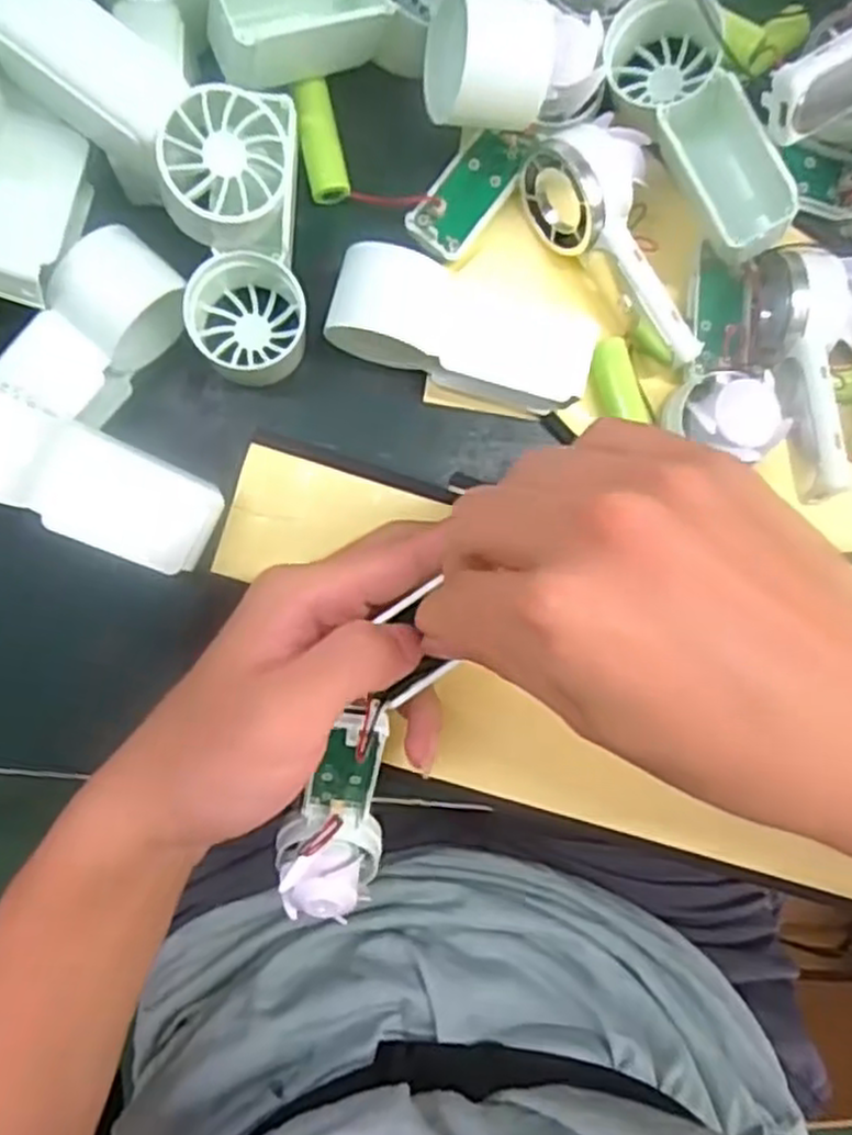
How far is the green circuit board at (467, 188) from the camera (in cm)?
30.5
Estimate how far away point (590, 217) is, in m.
0.28
